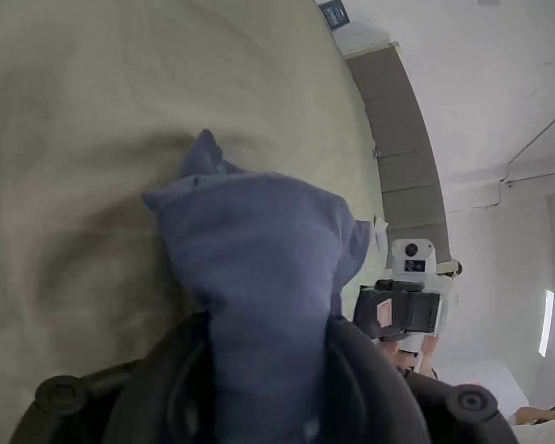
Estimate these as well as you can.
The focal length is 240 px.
The estimated depth of the point at 83,80 from the camera is 0.059m.
The camera sees the point at 267,7 at a depth of 0.229m.
For the point at 453,216 versus the point at 138,102, closer to the camera is the point at 138,102.
By my estimate, the point at 239,83 is 0.159m from the camera.
